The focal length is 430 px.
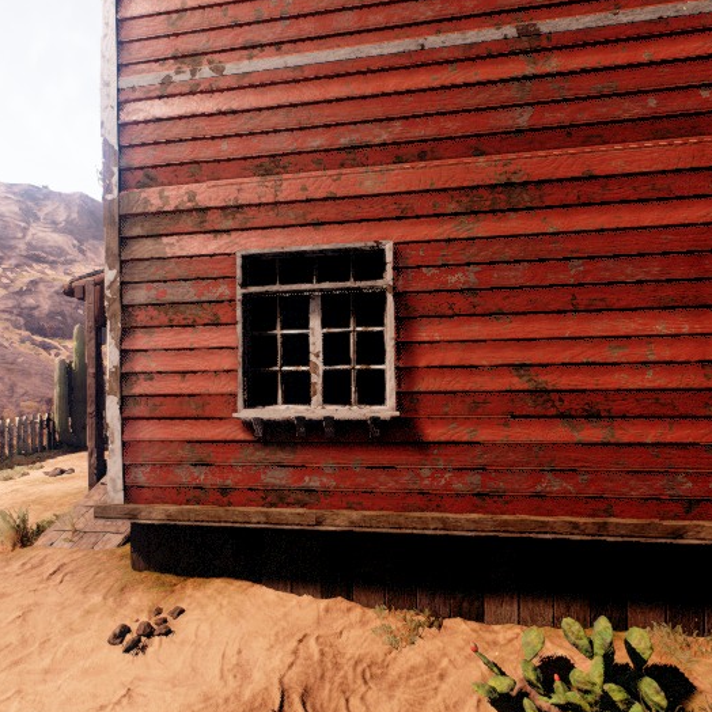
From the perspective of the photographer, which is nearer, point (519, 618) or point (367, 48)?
point (519, 618)

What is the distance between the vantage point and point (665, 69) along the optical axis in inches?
138

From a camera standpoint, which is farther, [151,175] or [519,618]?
[151,175]

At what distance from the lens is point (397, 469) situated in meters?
3.70

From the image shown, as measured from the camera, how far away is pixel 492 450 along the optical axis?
141 inches

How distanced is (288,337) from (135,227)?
5129 mm

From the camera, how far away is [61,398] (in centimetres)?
1147

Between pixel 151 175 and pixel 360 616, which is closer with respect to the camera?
pixel 360 616

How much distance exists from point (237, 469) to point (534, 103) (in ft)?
13.2

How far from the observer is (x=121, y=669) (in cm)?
305

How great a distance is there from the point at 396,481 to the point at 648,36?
162 inches

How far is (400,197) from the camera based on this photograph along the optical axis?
12.5 feet

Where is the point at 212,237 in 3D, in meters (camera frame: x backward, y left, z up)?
(-4.08, 1.32, 1.08)

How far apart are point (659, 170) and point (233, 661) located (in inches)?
196

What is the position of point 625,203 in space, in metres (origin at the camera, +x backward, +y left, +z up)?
(-3.50, -2.16, 1.21)

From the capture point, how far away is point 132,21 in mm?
4318

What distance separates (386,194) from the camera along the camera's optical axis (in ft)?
12.6

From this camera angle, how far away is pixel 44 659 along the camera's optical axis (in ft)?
10.3

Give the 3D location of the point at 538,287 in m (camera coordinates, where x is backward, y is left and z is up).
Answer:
(-3.58, -1.50, 0.56)

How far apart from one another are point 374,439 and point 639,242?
2.66 metres

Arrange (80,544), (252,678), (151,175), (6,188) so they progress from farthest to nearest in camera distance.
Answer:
(6,188) → (80,544) → (151,175) → (252,678)

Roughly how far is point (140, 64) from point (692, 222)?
5.04 metres

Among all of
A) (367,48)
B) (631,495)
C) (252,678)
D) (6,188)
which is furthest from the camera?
(6,188)
